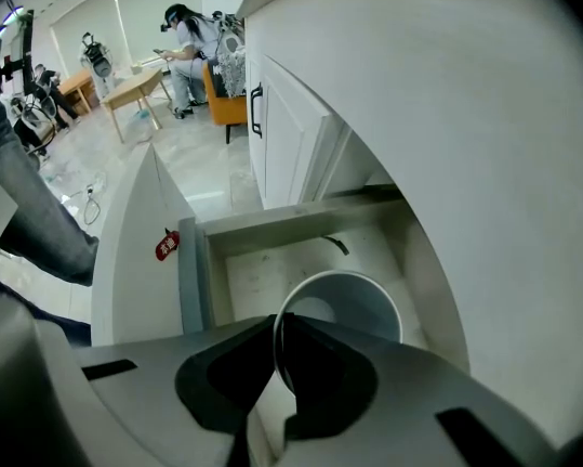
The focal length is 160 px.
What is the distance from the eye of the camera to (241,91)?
714 mm

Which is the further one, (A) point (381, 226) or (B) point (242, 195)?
(B) point (242, 195)

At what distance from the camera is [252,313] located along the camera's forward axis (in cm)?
15.7

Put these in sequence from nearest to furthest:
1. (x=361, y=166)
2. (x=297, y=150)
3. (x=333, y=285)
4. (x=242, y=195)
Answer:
1. (x=333, y=285)
2. (x=361, y=166)
3. (x=297, y=150)
4. (x=242, y=195)

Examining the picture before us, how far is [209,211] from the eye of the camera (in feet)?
2.559

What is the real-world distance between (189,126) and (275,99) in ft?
4.653

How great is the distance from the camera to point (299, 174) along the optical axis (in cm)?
17.5

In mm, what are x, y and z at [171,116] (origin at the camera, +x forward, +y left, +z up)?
(1158, 1176, 1166)

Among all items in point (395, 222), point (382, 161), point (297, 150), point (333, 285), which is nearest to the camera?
point (382, 161)

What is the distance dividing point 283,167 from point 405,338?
28.4 cm

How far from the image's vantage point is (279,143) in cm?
23.0

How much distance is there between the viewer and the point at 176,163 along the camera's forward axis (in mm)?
900

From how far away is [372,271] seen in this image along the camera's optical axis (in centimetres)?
18.6

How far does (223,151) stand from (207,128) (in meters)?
0.380

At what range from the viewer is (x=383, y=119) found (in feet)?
0.183

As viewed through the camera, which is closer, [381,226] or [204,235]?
[204,235]

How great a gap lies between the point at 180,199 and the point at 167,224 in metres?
0.041

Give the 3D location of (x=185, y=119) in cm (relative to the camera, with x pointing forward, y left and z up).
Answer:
(113.1, 95.9, 104.7)

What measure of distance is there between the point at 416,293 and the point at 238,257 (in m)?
0.220

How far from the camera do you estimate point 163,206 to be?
0.088 metres

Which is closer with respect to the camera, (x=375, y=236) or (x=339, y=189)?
(x=339, y=189)

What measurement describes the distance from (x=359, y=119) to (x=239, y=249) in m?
0.149

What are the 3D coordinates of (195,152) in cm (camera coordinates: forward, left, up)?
(95.4, 66.8, 57.0)
